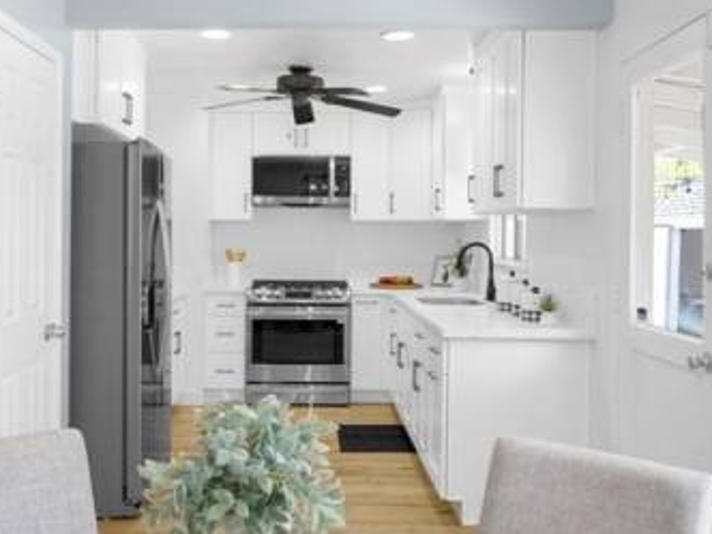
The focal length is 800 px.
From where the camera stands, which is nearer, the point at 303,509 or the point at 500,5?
the point at 303,509

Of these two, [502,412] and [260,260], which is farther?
[260,260]

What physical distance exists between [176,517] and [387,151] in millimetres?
5672

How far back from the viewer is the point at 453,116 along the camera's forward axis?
595cm

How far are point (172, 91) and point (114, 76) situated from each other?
7.35 ft

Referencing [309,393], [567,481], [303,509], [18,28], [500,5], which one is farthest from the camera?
[309,393]

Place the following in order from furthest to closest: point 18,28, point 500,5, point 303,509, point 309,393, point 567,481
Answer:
point 309,393, point 500,5, point 18,28, point 567,481, point 303,509

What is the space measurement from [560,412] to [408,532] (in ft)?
2.86

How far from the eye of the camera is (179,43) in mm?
4925

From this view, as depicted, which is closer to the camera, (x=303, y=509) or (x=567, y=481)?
(x=303, y=509)

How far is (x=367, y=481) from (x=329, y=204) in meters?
2.71

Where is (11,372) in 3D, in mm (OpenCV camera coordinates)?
(-1308, 397, 2941)

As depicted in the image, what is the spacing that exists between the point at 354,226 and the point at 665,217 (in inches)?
155

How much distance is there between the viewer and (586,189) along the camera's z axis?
379cm

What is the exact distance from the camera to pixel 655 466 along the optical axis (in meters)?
1.58

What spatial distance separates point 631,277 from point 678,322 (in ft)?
1.22

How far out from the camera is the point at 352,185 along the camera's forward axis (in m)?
6.51

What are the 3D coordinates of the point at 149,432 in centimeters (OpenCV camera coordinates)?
(-102, 81, 386)

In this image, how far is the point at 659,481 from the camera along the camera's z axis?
60.5 inches

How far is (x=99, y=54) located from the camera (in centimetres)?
391

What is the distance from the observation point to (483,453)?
367 centimetres

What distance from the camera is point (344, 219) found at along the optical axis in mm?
6870

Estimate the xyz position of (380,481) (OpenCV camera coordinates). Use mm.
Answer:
(118, 1157, 4373)
